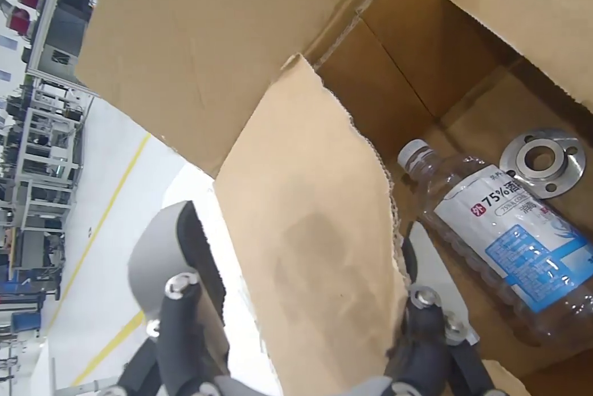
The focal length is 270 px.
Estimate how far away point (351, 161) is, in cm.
12.9
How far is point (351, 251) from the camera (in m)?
0.122
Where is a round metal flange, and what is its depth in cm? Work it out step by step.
Position in the image: (546, 182)
Opposite edges: (517, 137), (576, 182)
Apparent size = sqrt((576 - 517)^2 + (182 - 137)^2) = 74 px
Real size: about 5.7 cm
Depth = focal length * real size / apparent size = 270 * 5.7 / 74 = 20.8 cm
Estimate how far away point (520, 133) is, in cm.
22.3
